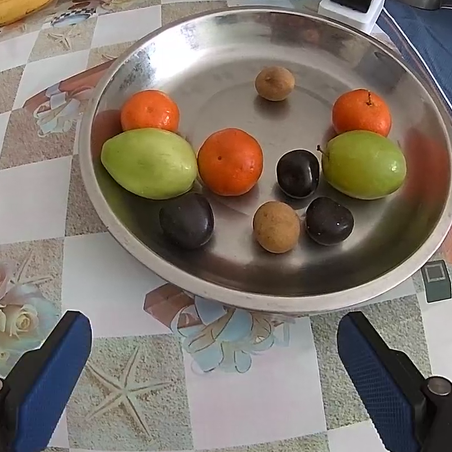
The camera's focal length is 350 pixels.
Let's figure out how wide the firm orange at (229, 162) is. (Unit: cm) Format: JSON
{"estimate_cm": 3.5}
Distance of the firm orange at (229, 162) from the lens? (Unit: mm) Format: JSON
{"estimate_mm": 176}
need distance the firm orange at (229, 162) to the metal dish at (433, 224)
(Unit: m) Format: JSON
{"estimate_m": 0.114}
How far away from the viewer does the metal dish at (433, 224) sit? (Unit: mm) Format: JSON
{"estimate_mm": 154}
